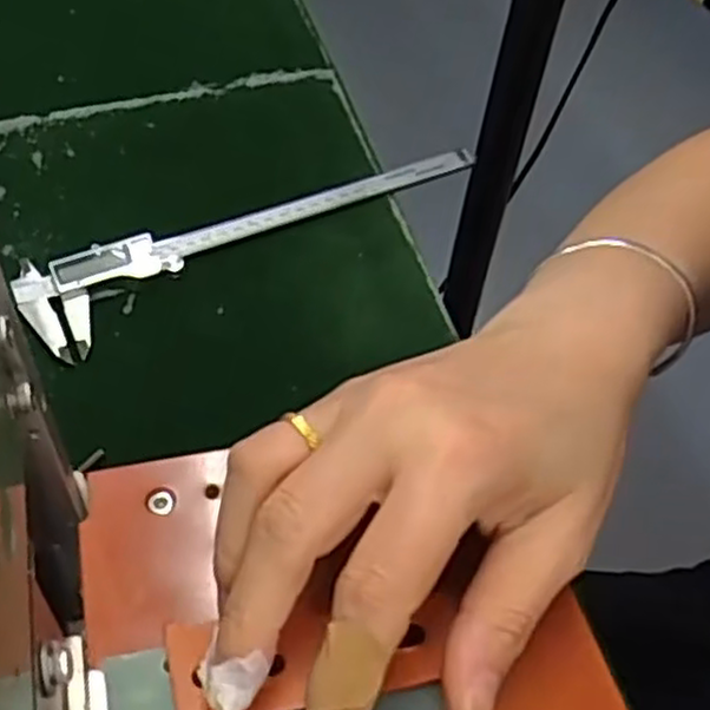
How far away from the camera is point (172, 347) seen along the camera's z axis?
443 millimetres

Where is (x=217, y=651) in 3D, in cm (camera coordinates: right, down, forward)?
(-3.5, 7.3, 21.3)

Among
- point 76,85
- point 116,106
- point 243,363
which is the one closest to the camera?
point 243,363

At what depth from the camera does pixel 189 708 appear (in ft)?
0.725

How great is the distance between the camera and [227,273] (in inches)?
18.86

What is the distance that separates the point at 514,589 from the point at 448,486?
0.109ft

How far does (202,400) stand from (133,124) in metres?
0.232

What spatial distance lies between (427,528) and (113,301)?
0.978ft

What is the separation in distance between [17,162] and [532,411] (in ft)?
1.385

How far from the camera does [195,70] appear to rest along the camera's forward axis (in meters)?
0.877

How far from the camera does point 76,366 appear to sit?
43.6 cm

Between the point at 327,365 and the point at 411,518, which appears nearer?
the point at 411,518

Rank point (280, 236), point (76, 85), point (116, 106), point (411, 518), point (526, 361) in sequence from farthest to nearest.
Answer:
point (76, 85)
point (116, 106)
point (280, 236)
point (526, 361)
point (411, 518)

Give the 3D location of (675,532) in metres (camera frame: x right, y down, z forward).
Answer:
(0.214, 0.121, 0.657)

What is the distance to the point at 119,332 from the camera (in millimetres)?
452

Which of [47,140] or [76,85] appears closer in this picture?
[47,140]

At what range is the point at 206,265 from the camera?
482mm

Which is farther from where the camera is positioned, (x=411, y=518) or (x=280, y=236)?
(x=280, y=236)

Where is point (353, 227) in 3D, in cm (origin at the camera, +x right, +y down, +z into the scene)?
(-0.3, -7.5, 51.3)

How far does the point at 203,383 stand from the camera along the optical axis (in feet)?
1.419

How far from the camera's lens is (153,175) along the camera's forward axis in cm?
55.5

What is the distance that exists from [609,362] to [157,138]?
38.5cm

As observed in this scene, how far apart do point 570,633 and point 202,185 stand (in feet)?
1.297
